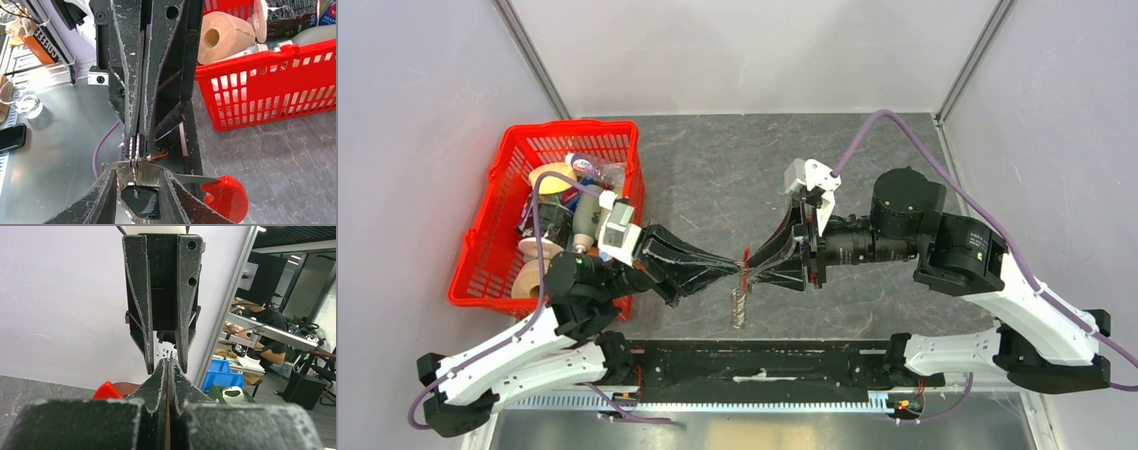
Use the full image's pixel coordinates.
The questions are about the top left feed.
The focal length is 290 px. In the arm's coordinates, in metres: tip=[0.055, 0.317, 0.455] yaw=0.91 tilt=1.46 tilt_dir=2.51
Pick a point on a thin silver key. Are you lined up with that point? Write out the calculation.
Thin silver key: at (134, 156)
Spot straight below the gripper: (137, 176)
Error right in the image: about 0.000 m
Error up in the image: about 0.008 m
Image right, in the arm's axes = (cos(yaw), sin(yaw)) = (cos(0.91), sin(0.91)) = (0.614, 0.790)
Image up, in the arm's axes = (-sin(yaw), cos(yaw)) = (-0.790, 0.614)
Move = error right * image right + error up * image up = 0.000 * (0.614, 0.790) + 0.008 * (-0.790, 0.614) = (-0.006, 0.005) m
Goal = tip + move = (0.055, 0.317) + (-0.006, 0.005) = (0.049, 0.322) m
Length of the move = sqrt((-0.006)^2 + 0.005^2) = 0.008 m
Lined up (within 0.02 m)? 0.008 < 0.02, so yes
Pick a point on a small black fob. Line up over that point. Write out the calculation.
Small black fob: at (142, 201)
Spot straight below the gripper: (137, 176)
Error right in the image: about 0.001 m
Error up in the image: about -0.011 m
Image right, in the arm's axes = (cos(yaw), sin(yaw)) = (cos(0.91), sin(0.91)) = (0.614, 0.790)
Image up, in the arm's axes = (-sin(yaw), cos(yaw)) = (-0.790, 0.614)
Move = error right * image right + error up * image up = 0.001 * (0.614, 0.790) + (-0.011) * (-0.790, 0.614) = (0.009, -0.006) m
Goal = tip + move = (0.055, 0.317) + (0.009, -0.006) = (0.064, 0.311) m
Length of the move = sqrt(0.009^2 + (-0.006)^2) = 0.011 m
Lined up before the move (within 0.02 m)? 0.011 < 0.02, so yes
